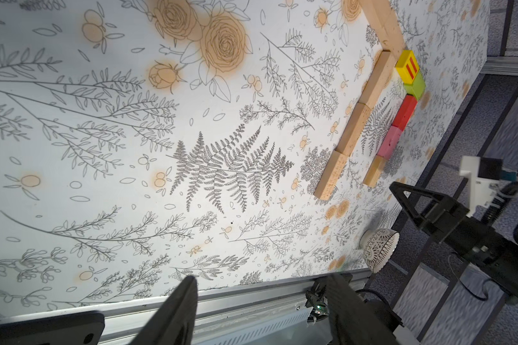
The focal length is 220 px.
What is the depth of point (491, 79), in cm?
68.9
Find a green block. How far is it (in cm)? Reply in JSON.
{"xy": [414, 88], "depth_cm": 39.1}
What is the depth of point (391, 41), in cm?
29.5
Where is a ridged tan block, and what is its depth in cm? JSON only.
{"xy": [338, 160], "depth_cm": 32.7}
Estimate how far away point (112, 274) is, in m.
0.195
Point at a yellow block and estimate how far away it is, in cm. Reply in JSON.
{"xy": [408, 67], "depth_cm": 34.9}
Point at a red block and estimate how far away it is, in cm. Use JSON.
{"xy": [406, 111], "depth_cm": 40.9}
